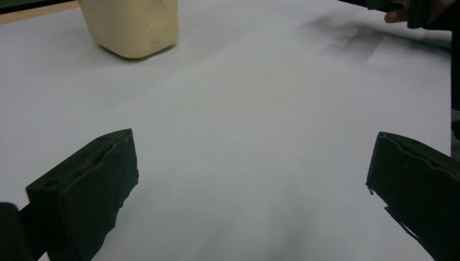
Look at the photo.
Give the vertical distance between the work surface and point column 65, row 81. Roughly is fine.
0cm.
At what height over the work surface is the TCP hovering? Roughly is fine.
6cm.
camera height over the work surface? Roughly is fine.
14cm.
